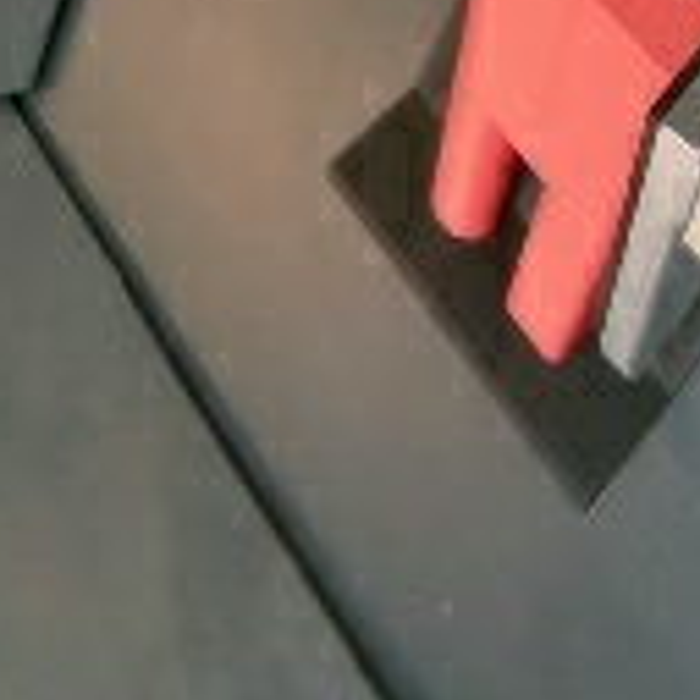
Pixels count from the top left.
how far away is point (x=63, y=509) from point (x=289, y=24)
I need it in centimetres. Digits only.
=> 17.9
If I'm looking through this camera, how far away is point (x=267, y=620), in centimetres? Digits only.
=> 35.5
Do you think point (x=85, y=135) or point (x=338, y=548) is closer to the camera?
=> point (x=338, y=548)
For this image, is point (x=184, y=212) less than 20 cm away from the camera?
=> No.
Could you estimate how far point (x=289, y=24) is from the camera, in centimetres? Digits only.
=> 33.8
